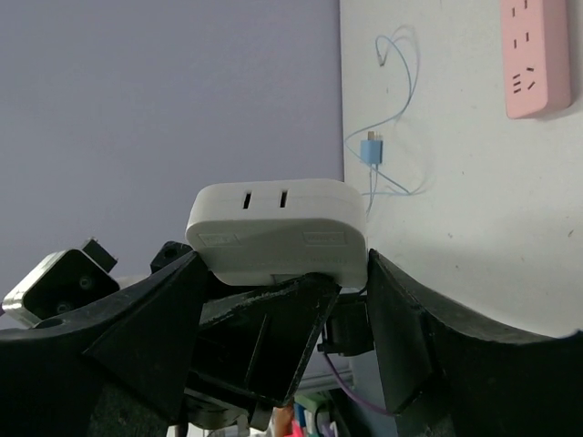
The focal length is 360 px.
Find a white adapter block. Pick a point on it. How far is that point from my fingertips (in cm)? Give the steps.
Where the fingertips would meet: pixel (285, 261), depth ≈ 14.9 cm
White adapter block: pixel (258, 232), depth ≈ 12.3 cm
Forward = object depth − fingertip depth = 12.3 − 14.9 = -2.6 cm
Right of the fingertips ≈ -0.9 cm
Down from the fingertips ≈ -1.3 cm
Straight-line distance = √(forward² + right² + down²) = √((-2.6)² + (-0.9)² + (-1.3)²) = 3.0 cm
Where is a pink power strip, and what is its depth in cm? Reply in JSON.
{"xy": [535, 34], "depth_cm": 29.6}
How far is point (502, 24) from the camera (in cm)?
32.7
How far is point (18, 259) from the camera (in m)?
0.705
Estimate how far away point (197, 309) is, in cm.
13.1
